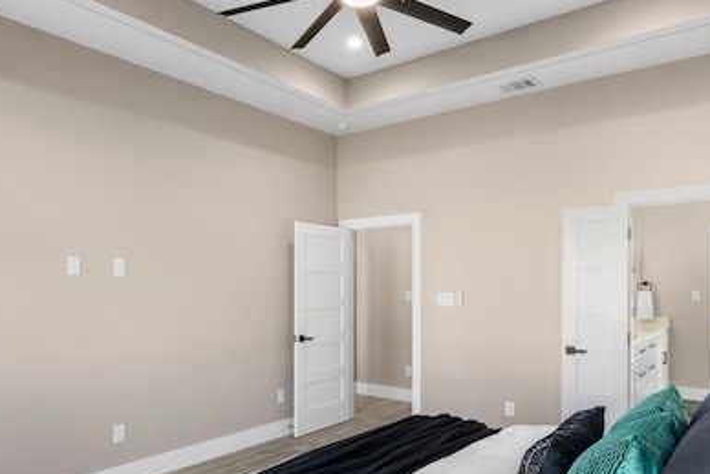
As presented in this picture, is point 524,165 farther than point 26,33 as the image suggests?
Yes

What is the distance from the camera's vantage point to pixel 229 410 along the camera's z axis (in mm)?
4650

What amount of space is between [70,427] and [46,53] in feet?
8.11

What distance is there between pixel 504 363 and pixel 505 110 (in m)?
2.21

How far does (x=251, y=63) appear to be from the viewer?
433cm

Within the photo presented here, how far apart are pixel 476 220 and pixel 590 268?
3.57 ft

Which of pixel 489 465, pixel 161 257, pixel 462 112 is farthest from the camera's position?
pixel 462 112

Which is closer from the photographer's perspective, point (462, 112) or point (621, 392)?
point (621, 392)

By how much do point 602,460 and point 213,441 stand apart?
146 inches

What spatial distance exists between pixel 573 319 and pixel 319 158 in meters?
2.95

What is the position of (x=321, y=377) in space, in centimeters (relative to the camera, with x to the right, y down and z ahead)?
(-33, 140, 532)

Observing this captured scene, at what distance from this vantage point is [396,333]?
695 cm

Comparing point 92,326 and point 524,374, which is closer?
point 92,326

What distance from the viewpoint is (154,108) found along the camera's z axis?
4.33 meters

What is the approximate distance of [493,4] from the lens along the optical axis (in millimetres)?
3935

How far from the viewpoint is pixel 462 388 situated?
16.2 ft

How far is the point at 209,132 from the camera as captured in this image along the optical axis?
15.5ft

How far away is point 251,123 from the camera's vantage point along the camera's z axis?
5.08 m

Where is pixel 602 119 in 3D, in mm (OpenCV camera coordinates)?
(1947, -903, 4425)

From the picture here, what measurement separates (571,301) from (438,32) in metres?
2.34

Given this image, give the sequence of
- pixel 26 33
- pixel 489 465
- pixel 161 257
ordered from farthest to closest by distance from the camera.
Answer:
1. pixel 161 257
2. pixel 26 33
3. pixel 489 465

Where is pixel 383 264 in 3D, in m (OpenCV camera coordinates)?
(0.37, 0.38, 7.20)

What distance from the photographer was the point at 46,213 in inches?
142
